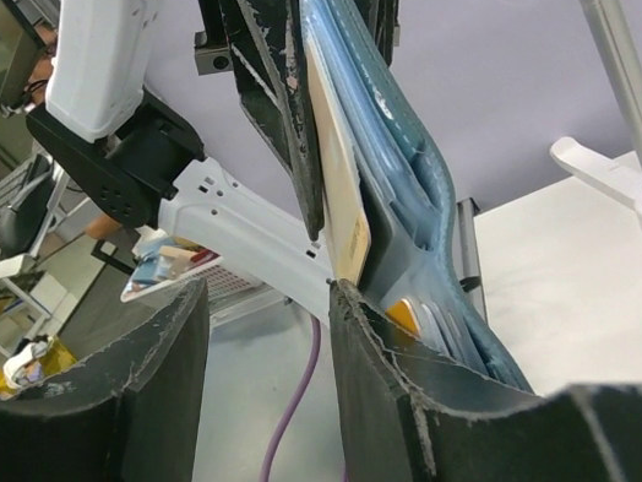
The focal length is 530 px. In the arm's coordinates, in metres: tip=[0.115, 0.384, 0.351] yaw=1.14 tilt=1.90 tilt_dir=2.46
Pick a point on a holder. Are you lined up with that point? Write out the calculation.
Holder: pixel (413, 184)
Spot straight below the gripper: below the picture
Error right in the picture ≈ 0.048 m
Error up in the picture ≈ -0.019 m (as if seen from straight overhead; perspective puts the point's pixel above the landing spot)
Picture right, in the arm's axes = (cos(yaw), sin(yaw)) = (cos(1.14), sin(1.14)) = (0.418, 0.909)
Picture up, in the arm's axes = (-sin(yaw), cos(yaw)) = (-0.909, 0.418)
Move = error right · picture right + error up · picture up = 0.048 · (0.418, 0.909) + (-0.019) · (-0.909, 0.418) = (0.037, 0.036) m
Target = tip + move = (0.115, 0.384) + (0.037, 0.036) = (0.152, 0.420) m
Distance to move = √(0.037² + 0.036²) = 0.052 m
Lined up (within 0.02 m)? 0.052 ≥ 0.02, so no
